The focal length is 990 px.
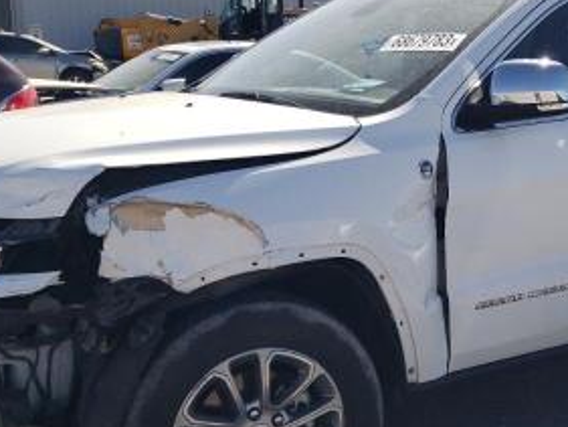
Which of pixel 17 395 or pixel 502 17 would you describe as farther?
pixel 502 17

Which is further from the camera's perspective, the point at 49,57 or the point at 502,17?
the point at 49,57

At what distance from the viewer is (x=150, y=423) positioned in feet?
9.40

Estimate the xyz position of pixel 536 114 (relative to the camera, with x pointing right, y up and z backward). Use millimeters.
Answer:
(887, 351, -3436)

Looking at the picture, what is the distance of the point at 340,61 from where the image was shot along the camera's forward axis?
12.6 ft

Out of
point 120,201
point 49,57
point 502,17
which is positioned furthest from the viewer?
point 49,57

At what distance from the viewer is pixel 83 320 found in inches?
115

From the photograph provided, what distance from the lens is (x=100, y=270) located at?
9.38 feet

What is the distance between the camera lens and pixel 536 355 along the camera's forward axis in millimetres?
3571

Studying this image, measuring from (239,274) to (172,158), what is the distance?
1.25ft

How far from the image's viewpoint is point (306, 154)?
309 cm

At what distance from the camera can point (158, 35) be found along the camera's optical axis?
85.7 ft

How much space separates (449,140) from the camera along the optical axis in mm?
3262

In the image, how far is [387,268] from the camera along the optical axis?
314cm

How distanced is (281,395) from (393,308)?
0.45 metres

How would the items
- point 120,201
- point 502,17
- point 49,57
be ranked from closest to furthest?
point 120,201
point 502,17
point 49,57

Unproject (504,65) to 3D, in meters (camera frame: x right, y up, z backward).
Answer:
(0.73, 0.49, -3.25)

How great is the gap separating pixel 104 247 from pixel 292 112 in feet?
2.87

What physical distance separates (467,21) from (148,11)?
3026 cm

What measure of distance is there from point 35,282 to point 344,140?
1011 mm

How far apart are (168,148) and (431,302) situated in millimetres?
984

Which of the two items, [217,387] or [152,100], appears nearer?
[217,387]

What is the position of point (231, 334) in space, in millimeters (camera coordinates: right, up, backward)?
(-150, -355, -2947)
